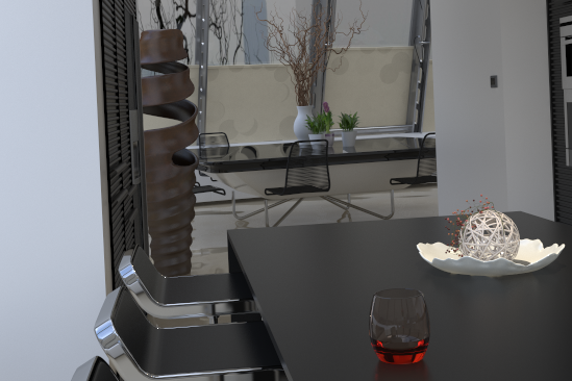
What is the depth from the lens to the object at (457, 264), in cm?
220.7
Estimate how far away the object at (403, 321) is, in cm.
146.1
